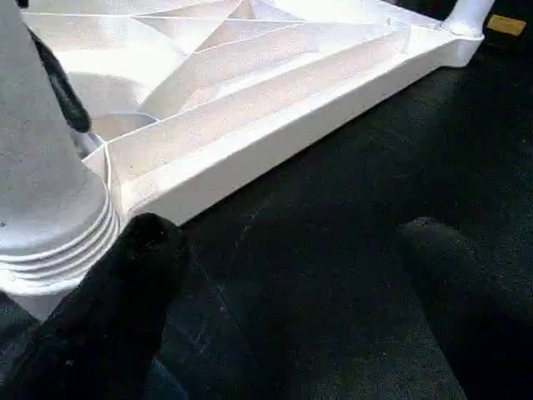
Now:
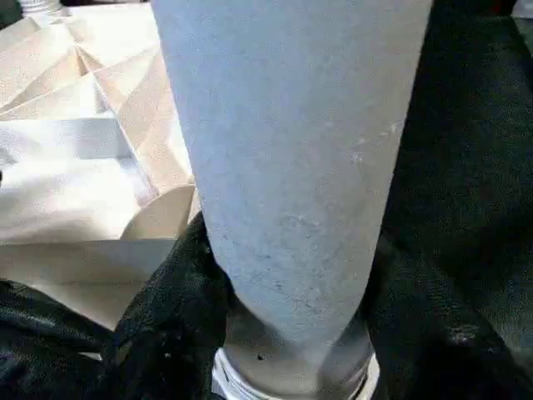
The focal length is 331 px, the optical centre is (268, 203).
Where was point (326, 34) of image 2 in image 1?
out of view
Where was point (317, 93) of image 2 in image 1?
out of view
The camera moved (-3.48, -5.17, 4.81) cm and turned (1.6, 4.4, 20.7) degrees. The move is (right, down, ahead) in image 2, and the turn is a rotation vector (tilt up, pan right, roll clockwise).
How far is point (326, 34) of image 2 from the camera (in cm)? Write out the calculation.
Same point in image 1: out of view, so can't triangulate
Depth ≈ 4.4 cm
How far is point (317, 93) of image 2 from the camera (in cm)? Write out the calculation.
Same point in image 1: out of view, so can't triangulate
Depth ≈ 4.8 cm
